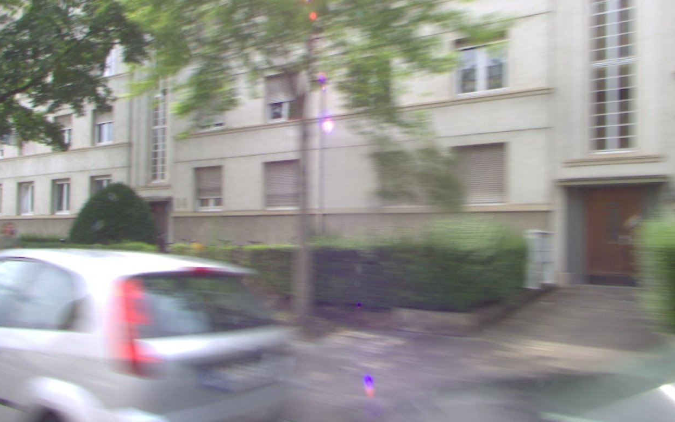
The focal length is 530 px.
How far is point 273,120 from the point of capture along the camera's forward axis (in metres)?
19.6

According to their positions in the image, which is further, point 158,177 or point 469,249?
point 158,177

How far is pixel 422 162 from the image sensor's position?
1609cm

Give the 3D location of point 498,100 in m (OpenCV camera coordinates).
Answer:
(4.48, -2.95, 14.92)

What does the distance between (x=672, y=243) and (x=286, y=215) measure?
13.4m

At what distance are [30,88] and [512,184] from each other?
1503 cm

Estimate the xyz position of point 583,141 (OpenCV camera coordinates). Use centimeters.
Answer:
(644, -174, 1393)

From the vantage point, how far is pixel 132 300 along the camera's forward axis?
10.1 ft

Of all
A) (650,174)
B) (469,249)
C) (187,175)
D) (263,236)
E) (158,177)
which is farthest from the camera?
(158,177)

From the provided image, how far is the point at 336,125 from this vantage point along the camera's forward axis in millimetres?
17786

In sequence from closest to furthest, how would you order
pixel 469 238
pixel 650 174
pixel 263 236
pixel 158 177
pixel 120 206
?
pixel 469 238, pixel 650 174, pixel 120 206, pixel 263 236, pixel 158 177

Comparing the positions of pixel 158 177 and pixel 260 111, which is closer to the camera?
pixel 260 111

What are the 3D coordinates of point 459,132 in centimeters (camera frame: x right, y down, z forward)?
(354, -217, 1549)

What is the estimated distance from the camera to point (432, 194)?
52.0 ft

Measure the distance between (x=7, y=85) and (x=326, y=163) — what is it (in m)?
10.1

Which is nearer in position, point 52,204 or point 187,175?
point 187,175

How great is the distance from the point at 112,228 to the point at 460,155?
10.3m

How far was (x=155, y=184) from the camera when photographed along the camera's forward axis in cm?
2301

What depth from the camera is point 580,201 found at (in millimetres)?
13939

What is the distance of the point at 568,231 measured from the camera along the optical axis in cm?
1391

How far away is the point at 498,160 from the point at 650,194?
3.87m

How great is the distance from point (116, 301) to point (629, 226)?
13669 mm

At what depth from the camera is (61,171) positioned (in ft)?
86.1
